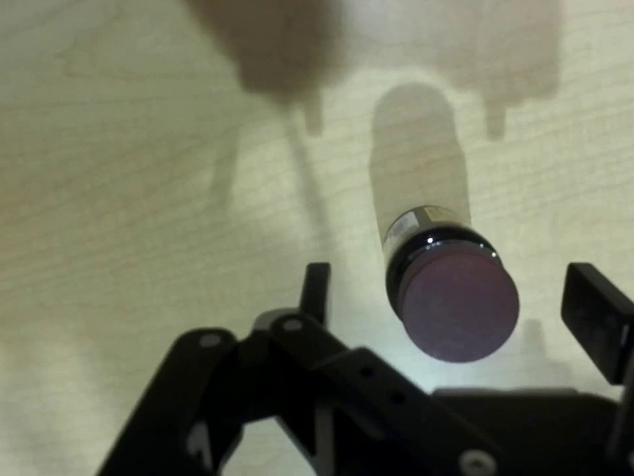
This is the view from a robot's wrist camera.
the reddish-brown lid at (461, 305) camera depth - 0.157 m
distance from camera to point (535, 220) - 0.240 m
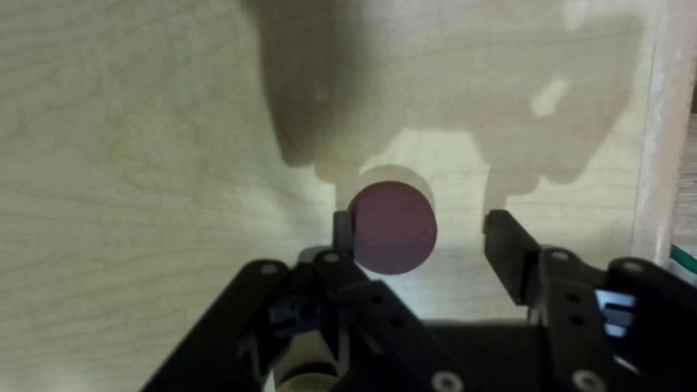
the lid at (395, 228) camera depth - 0.162 m
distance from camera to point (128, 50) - 0.166 m
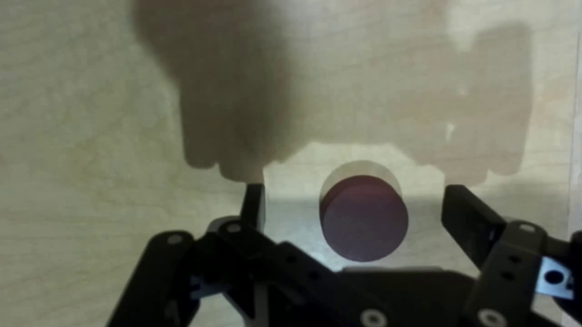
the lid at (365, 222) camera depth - 0.147 m
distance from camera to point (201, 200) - 0.162 m
